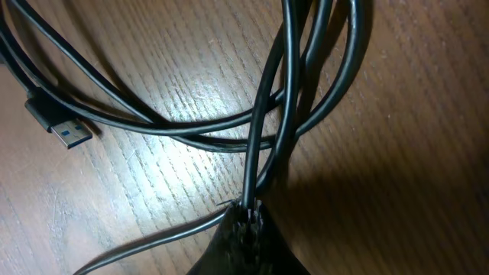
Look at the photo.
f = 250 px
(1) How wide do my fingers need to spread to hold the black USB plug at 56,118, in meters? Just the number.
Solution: 0.014
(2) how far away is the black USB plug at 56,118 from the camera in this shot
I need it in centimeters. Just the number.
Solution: 12.0
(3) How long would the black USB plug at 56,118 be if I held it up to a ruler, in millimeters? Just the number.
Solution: 34
